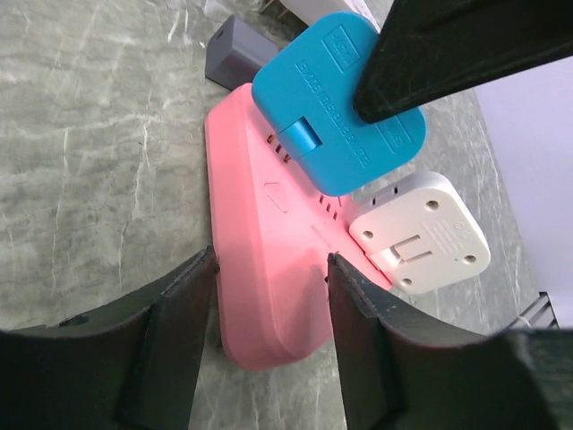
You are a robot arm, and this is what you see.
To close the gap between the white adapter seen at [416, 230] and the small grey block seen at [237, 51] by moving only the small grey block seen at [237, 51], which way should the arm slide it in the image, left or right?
right
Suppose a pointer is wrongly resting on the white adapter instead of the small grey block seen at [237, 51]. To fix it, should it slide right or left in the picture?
left
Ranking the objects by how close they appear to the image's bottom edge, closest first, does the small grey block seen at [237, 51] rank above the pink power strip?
no
